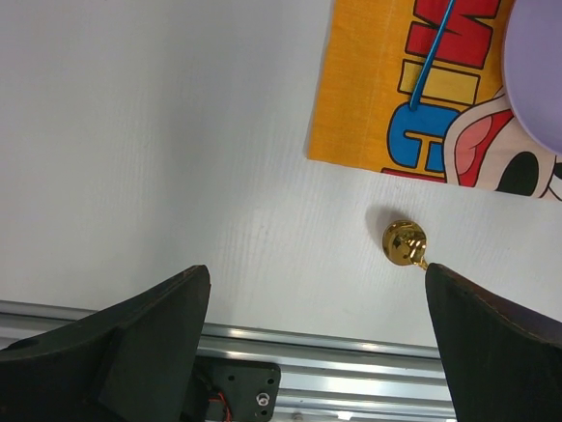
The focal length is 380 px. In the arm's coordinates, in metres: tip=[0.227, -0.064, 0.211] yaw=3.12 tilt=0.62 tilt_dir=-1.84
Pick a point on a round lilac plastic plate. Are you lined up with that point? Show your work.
Round lilac plastic plate: at (561, 43)
Spot straight below the gripper: (280, 185)
Error right in the picture ≈ 0.250 m
Error up in the picture ≈ 0.119 m
Picture right, in the arm's axes = (cos(yaw), sin(yaw)) = (cos(3.12), sin(3.12)) = (-1.000, 0.022)
Picture up, in the arm's axes = (-sin(yaw), cos(yaw)) = (-0.022, -1.000)
Move = error right × picture right + error up × picture up = 0.250 × (-1.000, 0.022) + 0.119 × (-0.022, -1.000) = (-0.253, -0.113) m
Goal = tip + move = (0.227, -0.064) + (-0.253, -0.113) = (-0.026, -0.177) m
Distance to move = √((-0.253)² + (-0.113)²) = 0.277 m
Lined up (within 0.02 m)? 0.277 ≥ 0.02, so no
